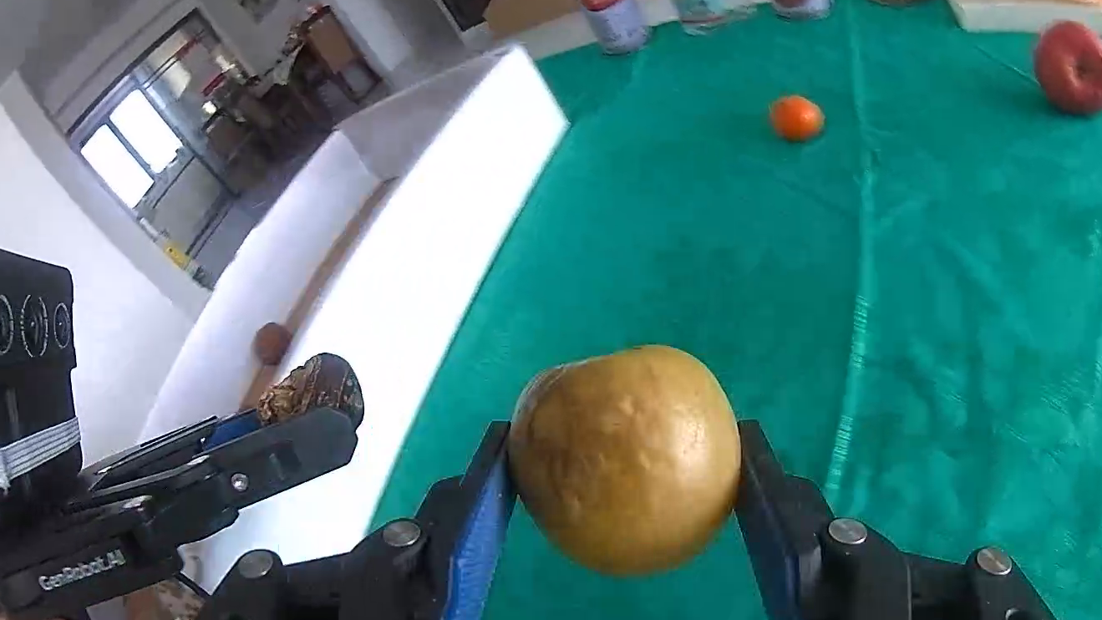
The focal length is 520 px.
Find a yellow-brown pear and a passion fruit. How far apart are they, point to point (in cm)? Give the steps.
Yellow-brown pear: pixel (622, 462), depth ≈ 8.9 cm
Passion fruit: pixel (272, 343), depth ≈ 44.2 cm
Gap across the image ≈ 35.9 cm
Depth gap = 44.2 - 8.9 = 35.3 cm
Total distance = √(gap across the image² + depth gap²) = √(35.9² + 35.3²) = 50.3 cm
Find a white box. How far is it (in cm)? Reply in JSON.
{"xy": [413, 194], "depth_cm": 33.1}
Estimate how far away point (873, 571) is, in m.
0.063
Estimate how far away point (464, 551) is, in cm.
7.3
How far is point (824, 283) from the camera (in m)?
0.258
